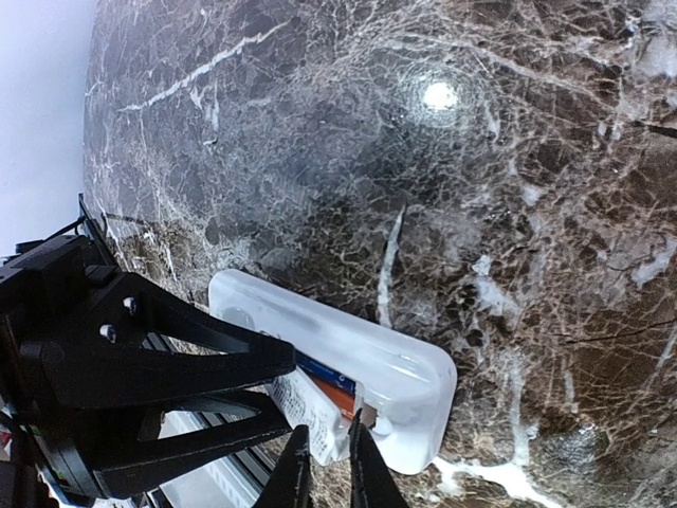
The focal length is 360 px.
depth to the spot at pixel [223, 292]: 16.7 centimeters
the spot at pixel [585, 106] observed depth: 6.9 centimeters
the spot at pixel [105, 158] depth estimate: 37.7 centimeters
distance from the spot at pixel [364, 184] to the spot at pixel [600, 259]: 7.8 centimeters
